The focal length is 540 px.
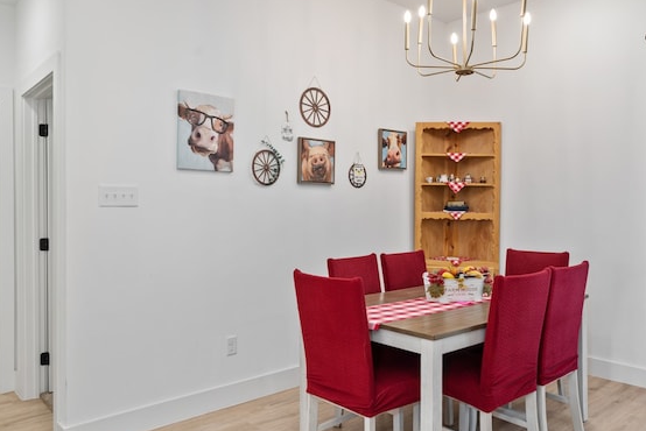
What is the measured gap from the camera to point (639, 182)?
11.9 ft

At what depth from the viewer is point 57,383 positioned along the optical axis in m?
2.75

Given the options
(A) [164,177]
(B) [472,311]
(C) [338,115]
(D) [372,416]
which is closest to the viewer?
(D) [372,416]

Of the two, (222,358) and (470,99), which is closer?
(222,358)

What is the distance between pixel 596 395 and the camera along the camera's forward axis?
3408mm

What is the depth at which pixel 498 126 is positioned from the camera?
4.32 m

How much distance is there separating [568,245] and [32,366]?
12.6 feet

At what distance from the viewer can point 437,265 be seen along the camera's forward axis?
427 centimetres

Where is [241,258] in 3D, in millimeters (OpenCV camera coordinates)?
(-511, 269, 3389)

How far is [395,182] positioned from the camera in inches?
172

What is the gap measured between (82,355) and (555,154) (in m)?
3.49

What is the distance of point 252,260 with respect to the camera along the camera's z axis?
3441mm

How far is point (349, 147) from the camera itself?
4026mm

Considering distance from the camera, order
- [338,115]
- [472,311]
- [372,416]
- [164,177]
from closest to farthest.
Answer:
[372,416] < [472,311] < [164,177] < [338,115]

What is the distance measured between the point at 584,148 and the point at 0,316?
4280 millimetres

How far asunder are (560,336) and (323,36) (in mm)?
2517

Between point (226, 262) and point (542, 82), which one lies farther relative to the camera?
point (542, 82)

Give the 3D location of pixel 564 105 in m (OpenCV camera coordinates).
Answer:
(1.82, -0.83, 4.02)

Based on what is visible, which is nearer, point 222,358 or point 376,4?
point 222,358

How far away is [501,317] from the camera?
2172mm

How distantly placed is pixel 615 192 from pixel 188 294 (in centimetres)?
297

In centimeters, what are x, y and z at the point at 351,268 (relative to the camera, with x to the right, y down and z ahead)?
(17, 31, 311)

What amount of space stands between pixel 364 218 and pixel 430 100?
4.27 feet
